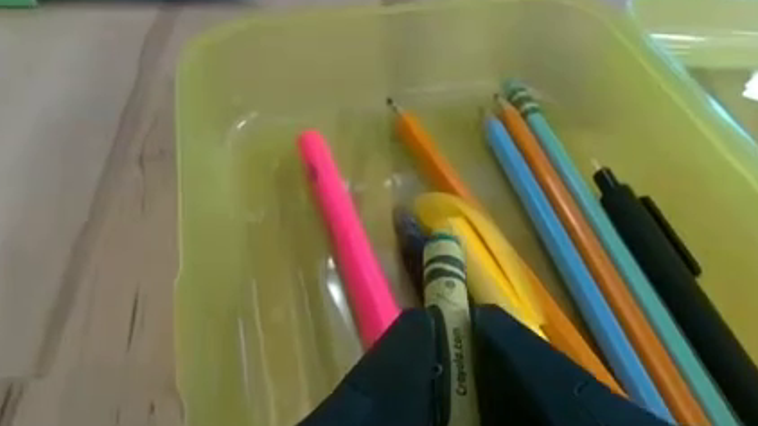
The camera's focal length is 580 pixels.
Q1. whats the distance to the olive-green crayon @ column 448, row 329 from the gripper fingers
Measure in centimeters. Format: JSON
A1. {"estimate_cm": 0.9}

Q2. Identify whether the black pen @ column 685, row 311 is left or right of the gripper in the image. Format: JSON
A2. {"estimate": "right"}

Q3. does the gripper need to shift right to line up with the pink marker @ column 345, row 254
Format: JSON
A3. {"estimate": false}

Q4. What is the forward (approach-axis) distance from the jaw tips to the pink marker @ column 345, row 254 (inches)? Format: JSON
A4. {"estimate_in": 1.9}

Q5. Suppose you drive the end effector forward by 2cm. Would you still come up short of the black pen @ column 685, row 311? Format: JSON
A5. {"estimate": true}

